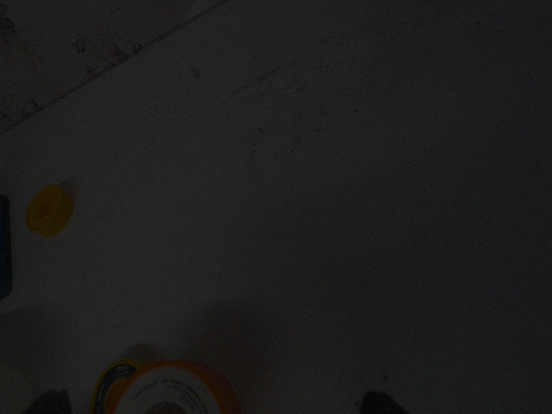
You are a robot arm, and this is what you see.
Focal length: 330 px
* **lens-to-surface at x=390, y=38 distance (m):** 0.32
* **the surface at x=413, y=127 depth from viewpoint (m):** 0.27
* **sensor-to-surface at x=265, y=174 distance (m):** 0.29
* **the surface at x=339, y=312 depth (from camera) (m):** 0.23
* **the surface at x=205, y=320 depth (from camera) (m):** 0.24
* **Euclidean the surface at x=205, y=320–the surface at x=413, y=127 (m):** 0.21
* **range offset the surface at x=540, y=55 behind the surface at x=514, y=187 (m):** 0.04
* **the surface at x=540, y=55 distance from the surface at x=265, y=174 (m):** 0.20
